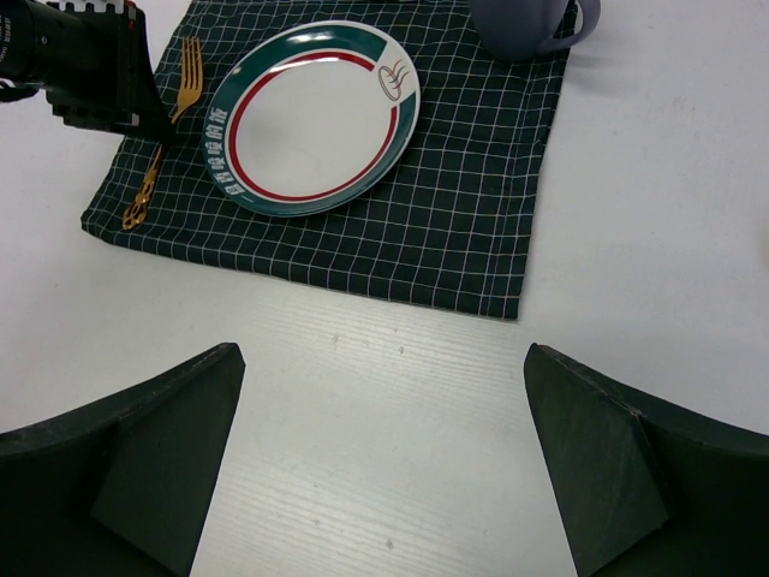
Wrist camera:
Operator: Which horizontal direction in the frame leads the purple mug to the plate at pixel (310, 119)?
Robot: Left.
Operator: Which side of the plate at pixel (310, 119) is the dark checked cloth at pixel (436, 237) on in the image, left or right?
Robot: Right.
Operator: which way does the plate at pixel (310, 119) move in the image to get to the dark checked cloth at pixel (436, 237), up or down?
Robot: Down.
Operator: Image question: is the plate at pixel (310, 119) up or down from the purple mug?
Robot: Down.
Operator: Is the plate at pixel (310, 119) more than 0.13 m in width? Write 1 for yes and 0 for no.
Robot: 1
